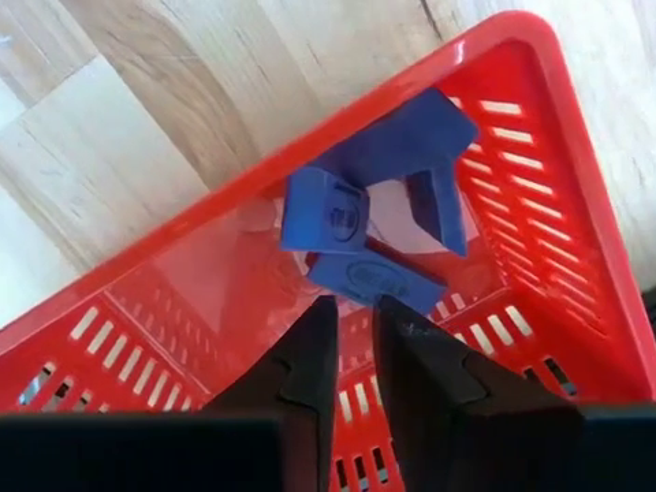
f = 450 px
the red basket located at [541, 260] sideways distance from gripper - Right by 1.8 in
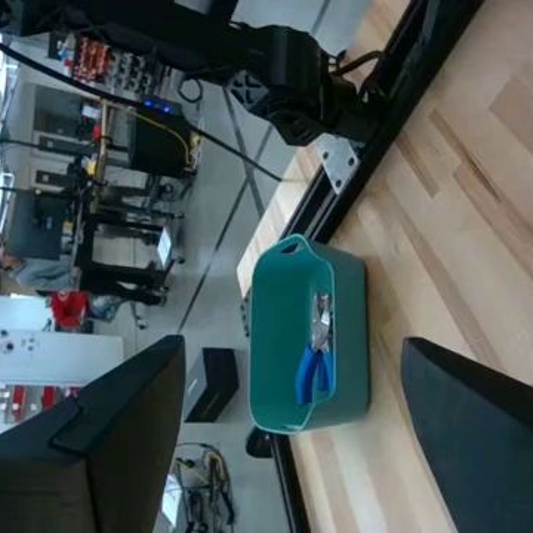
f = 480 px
the teal tray located at [348, 333] sideways distance from gripper - Right by 3.5 in
